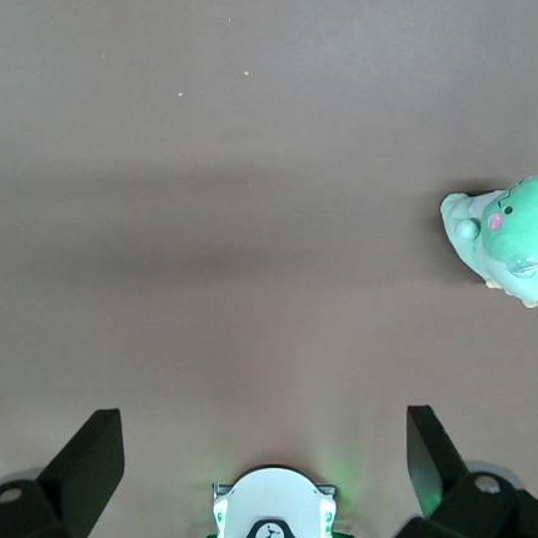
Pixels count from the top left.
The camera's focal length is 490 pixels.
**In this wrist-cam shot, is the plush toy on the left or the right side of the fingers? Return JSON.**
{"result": "right"}

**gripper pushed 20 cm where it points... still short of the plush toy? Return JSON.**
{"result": true}

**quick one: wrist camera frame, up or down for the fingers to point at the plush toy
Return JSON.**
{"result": "up"}

